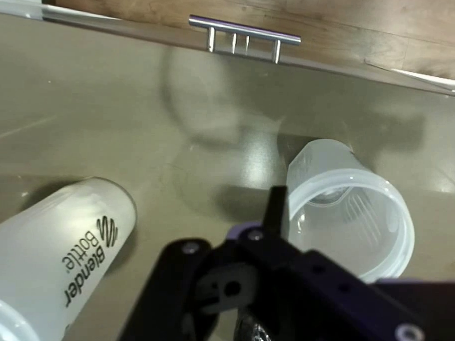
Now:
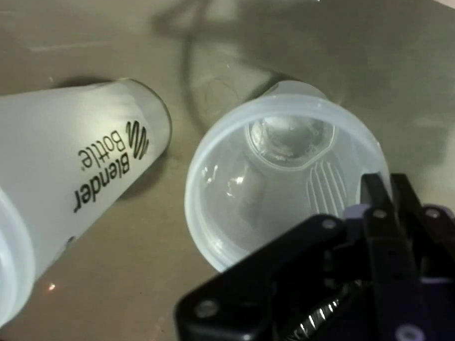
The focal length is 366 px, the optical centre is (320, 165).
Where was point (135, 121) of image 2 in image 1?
[103, 216]
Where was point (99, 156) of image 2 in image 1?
[79, 257]
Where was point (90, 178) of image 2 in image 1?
[74, 277]
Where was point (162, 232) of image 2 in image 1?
hidden
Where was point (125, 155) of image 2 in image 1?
[99, 248]
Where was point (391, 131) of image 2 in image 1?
hidden
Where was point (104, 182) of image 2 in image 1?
[86, 275]
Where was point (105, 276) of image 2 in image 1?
out of view
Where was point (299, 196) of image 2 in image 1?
hidden
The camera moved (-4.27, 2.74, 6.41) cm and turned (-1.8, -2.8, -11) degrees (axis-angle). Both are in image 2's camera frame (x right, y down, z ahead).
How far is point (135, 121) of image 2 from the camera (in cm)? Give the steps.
In image 1: (103, 216)
Lens distortion: small
Corrected for the turn = (103, 216) rotated by (1.8, 2.8, 11) degrees = (122, 164)
Shift in y = 164 − 121 = 43 px
Pixels from centre = 164 − 165 = -1 px
Depth = (focal length × move down − pixels from centre × move ahead) / shift = (366 × 2.74 − (-1) × 6.41) / 43 = (1002.84 − (-6.41)) / 43 = 1009.25 / 43 = 23.5 cm
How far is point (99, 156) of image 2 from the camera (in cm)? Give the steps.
In image 1: (79, 257)
Lens distortion: small
Corrected for the turn = (79, 257) rotated by (1.8, 2.8, 11) degrees = (94, 198)
Shift in y = 198 − 156 = 42 px
Pixels from centre = 198 − 165 = 33 px
Depth = (focal length × move down − pixels from centre × move ahead) / shift = (366 × 2.74 − 33 × 6.41) / 42 = (1002.84 − 211.53) / 42 = 791.31 / 42 = 18.8 cm
